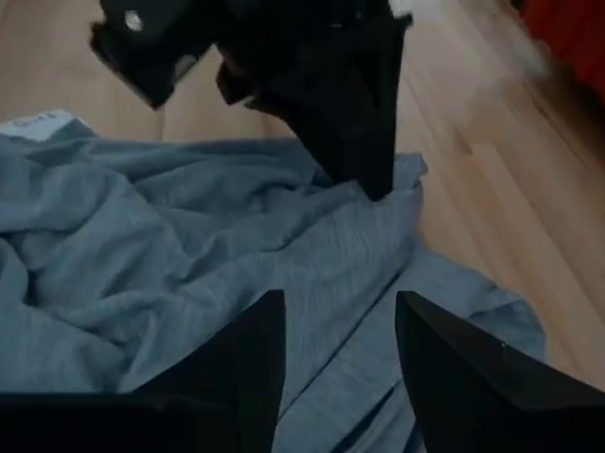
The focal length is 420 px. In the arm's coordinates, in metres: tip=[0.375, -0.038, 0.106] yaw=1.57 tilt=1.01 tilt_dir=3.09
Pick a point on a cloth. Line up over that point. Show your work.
Cloth: pixel (338, 305)
Going straight down, the gripper lands at: (310, 402)
Gap right in the image: about 0.013 m
Gap up in the image: about 0.043 m
Image right, in the arm's axes = (cos(yaw), sin(yaw)) = (cos(1.57), sin(1.57)) = (0.001, 1.000)
Image up, in the arm's axes = (-sin(yaw), cos(yaw)) = (-1.000, 0.001)
Move = gap right * image right + gap up * image up = 0.013 * (0.001, 1.000) + 0.043 * (-1.000, 0.001) = (-0.043, 0.013) m
Target = tip + move = (0.375, -0.038) + (-0.043, 0.013) = (0.332, -0.025) m
Length of the move = sqrt((-0.043)^2 + 0.013^2) = 0.045 m
Lined up before the move (within 0.02 m)? 0.045 >= 0.02, so no
